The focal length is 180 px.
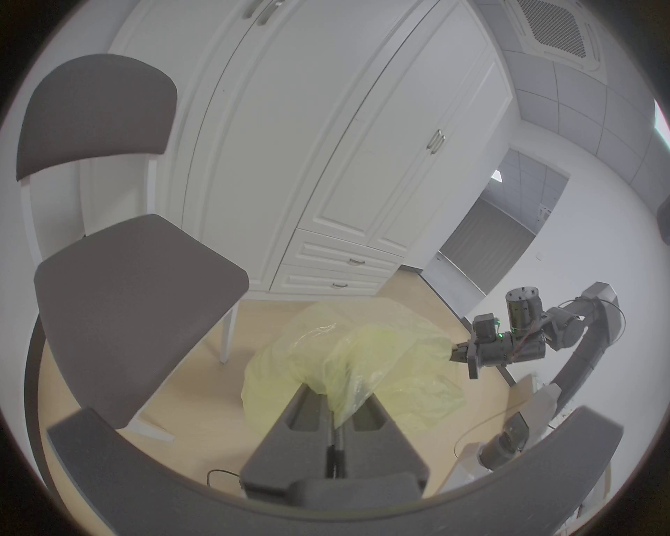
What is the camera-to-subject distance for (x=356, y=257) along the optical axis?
3.128ft

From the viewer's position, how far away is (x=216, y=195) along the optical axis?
0.48m

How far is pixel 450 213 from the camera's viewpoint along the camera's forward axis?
2085mm

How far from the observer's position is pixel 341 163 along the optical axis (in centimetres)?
57.4

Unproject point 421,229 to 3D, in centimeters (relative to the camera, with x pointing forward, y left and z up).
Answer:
(102.6, -52.8, 24.5)

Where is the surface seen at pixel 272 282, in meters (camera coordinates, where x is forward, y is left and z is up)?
(0.826, 0.294, -0.060)

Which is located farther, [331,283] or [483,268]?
[483,268]

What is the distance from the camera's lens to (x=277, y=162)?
0.49m

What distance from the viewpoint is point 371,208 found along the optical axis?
0.77 meters

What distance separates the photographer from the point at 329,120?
45.8cm

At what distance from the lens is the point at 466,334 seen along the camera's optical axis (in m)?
1.84

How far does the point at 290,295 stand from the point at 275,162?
656 mm

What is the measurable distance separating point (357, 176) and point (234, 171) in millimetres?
428

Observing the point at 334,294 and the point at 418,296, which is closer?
the point at 334,294

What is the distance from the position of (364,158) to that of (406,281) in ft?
6.17

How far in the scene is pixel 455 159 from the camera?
29.42 inches

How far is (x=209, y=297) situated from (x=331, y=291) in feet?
2.69

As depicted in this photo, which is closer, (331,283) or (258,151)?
(258,151)

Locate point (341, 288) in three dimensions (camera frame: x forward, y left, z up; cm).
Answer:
(109.0, -4.0, -11.5)

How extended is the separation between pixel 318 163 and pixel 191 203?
428mm

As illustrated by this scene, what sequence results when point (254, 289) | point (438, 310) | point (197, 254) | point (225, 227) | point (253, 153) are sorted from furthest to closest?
point (438, 310)
point (254, 289)
point (225, 227)
point (253, 153)
point (197, 254)

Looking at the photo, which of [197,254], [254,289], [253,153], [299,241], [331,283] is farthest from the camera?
[331,283]

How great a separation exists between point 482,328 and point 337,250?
686 millimetres
